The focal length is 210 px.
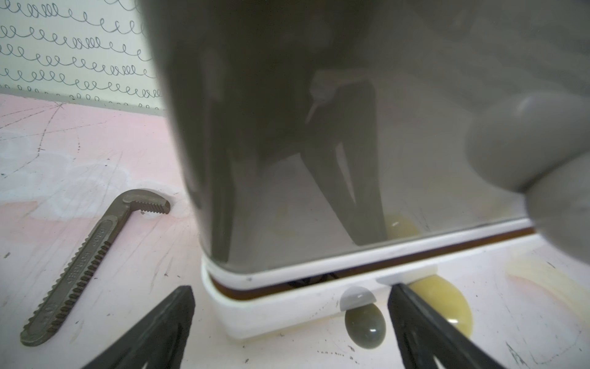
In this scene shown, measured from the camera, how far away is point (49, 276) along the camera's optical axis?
0.166 meters

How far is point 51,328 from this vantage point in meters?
0.143

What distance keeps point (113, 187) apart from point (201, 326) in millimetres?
170

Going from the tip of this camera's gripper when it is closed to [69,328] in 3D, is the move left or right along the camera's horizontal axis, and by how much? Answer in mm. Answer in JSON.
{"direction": "left", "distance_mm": 160}

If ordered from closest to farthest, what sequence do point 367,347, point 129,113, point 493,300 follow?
point 367,347 < point 493,300 < point 129,113

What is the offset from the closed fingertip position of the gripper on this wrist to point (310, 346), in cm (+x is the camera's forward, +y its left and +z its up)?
(7.2, -1.6, -7.6)

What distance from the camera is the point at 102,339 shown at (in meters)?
0.149

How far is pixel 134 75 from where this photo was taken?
30.9 cm

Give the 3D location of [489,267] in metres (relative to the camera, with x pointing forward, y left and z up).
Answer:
(0.248, -0.238, -0.099)

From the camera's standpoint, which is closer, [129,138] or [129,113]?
[129,138]

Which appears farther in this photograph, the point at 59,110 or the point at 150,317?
the point at 59,110

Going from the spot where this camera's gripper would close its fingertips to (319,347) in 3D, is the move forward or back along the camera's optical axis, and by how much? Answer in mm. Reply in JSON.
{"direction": "forward", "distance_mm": 73}

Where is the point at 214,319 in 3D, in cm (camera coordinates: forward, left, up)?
(16.7, 6.2, -10.6)

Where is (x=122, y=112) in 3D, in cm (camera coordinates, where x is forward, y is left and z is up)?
(30.4, 24.7, 9.3)

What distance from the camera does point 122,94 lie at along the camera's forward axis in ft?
1.081

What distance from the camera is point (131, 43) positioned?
0.924ft

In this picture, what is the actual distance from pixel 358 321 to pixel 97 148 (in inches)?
13.06

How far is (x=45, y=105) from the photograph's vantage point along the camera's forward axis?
283mm

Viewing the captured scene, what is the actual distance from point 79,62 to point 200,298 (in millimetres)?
359

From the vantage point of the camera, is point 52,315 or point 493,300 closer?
point 52,315

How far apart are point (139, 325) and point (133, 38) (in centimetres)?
34.4

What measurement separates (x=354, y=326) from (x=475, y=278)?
0.188 m

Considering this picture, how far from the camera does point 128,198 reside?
20.5cm

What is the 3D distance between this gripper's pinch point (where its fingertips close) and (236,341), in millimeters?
104

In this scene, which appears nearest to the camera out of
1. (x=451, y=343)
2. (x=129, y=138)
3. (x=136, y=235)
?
(x=451, y=343)

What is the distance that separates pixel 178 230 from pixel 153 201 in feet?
0.121

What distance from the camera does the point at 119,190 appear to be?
0.735ft
